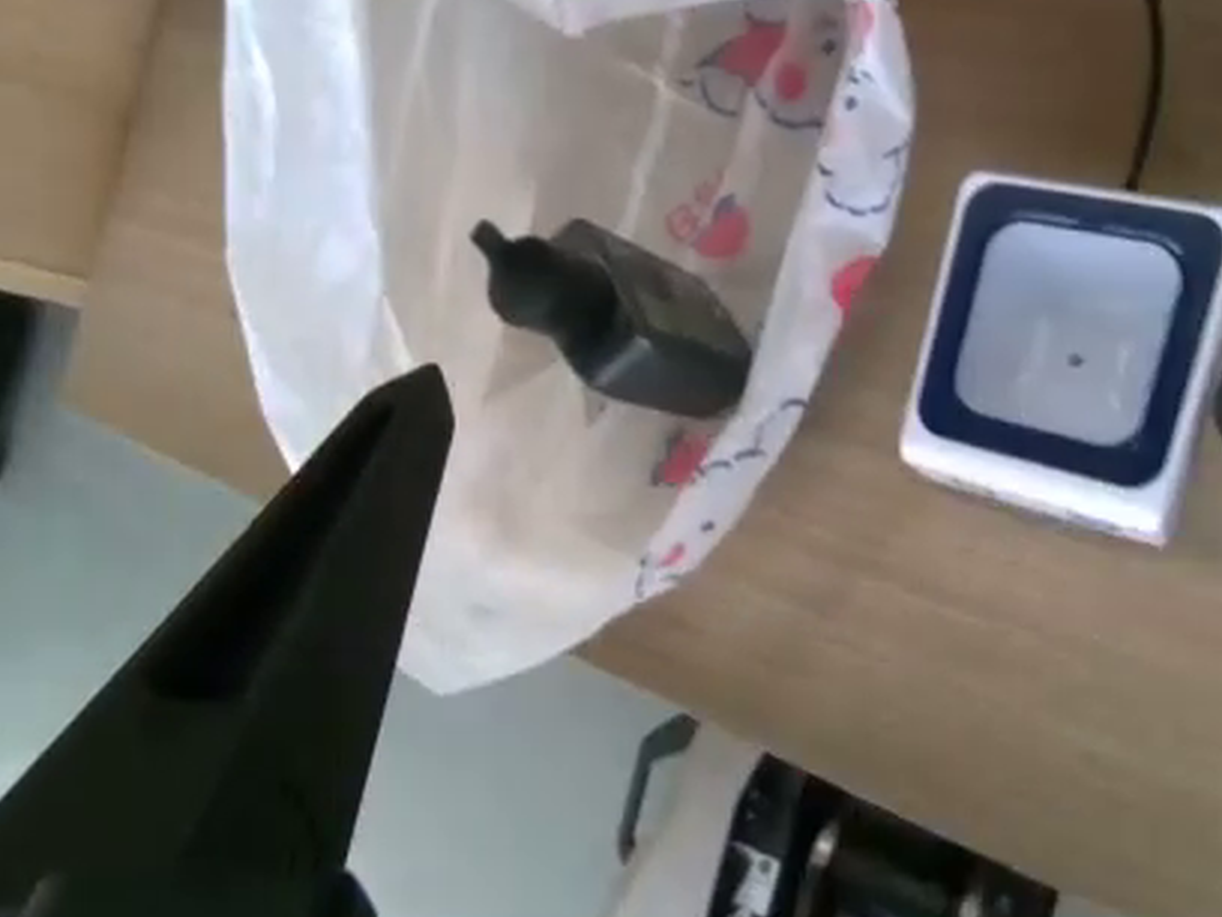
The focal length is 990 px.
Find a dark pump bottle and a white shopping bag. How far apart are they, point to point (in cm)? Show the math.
Dark pump bottle: pixel (651, 343), depth ≈ 35.8 cm
White shopping bag: pixel (519, 67), depth ≈ 44.0 cm
Offset across the image ≈ 14.8 cm
Depth offset = 44.0 − 35.8 = 8.2 cm
Distance = √(offset across the image² + depth offset²) = √(14.8² + 8.2²) = 16.9 cm
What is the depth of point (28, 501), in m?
1.830
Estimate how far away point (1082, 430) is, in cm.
31.4
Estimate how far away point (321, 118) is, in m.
0.299
